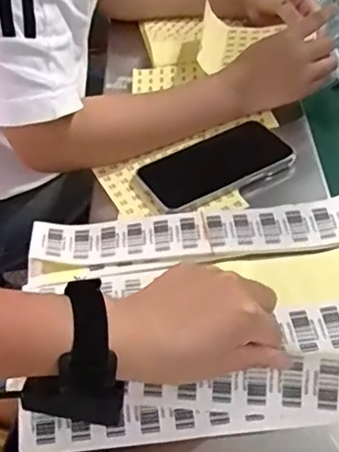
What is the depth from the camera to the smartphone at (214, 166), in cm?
59.3
